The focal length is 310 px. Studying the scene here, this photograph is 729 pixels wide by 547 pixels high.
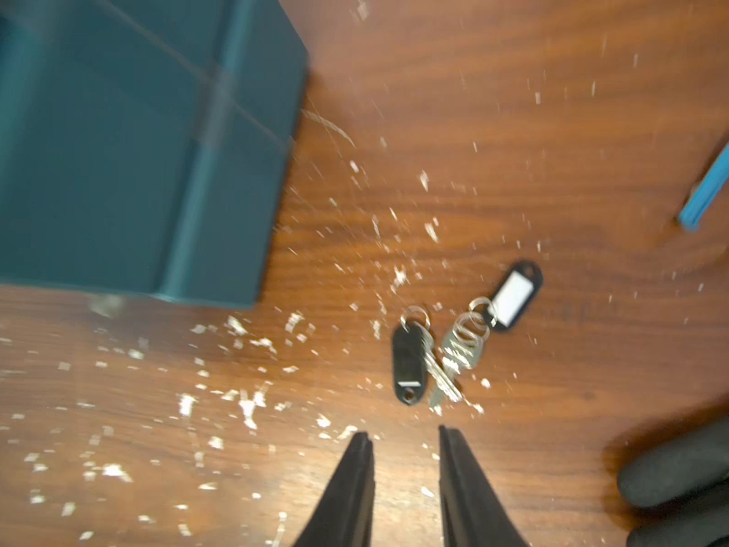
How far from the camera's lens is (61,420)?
0.960ft

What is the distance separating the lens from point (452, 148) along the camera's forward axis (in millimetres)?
236

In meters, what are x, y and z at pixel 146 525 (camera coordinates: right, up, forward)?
(-0.164, -0.178, 0.245)

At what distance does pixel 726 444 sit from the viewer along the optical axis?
0.138m

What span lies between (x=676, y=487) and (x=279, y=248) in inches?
11.15

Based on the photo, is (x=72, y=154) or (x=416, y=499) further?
(x=416, y=499)

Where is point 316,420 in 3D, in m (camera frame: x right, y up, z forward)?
(-0.033, -0.098, 0.220)

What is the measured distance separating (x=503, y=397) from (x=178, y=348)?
0.259m

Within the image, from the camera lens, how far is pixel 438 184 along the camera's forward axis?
0.232m

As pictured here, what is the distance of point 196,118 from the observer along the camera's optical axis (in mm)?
181

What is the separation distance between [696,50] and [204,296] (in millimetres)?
369

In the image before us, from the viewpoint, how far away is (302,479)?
0.214m

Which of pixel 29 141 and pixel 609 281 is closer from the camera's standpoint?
pixel 29 141

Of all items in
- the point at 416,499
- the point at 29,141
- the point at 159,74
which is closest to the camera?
the point at 29,141

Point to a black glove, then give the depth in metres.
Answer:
(724, 469), 0.137 metres

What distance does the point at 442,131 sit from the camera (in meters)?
0.242

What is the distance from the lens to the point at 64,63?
132mm

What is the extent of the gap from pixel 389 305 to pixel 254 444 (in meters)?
0.138
